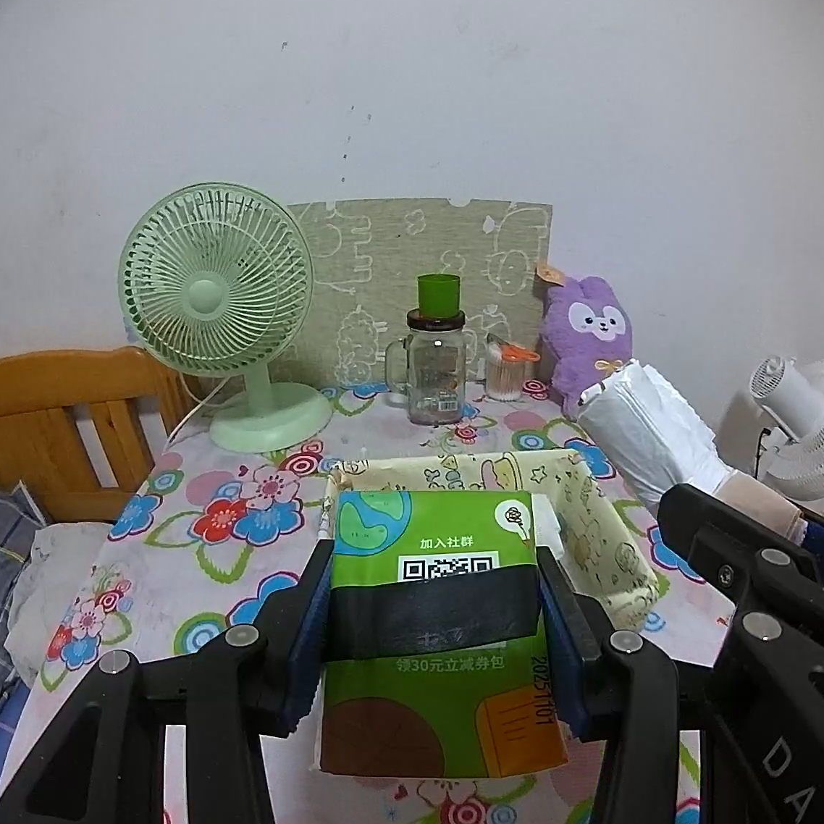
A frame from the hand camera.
**Question:** Reading the photo left to right like a line of English text, do you come to the green desk fan after or before the photo's centre?
**Answer:** Before

**Question:** Suppose the green desk fan gets carried past the green soft pack to its far side. Would it go left or right across the image?
**Answer:** Right

**Question:** Cutting away the image from the bottom up, is the green desk fan gone before the green soft pack?
**Answer:** No

**Question:** If a sensor reports each object's distance from the lens in meters, which reading would be higher, the green soft pack or the green desk fan?
**Answer:** The green desk fan

**Question:** Does the green desk fan fail to be nearer the lens than the green soft pack?
**Answer:** Yes

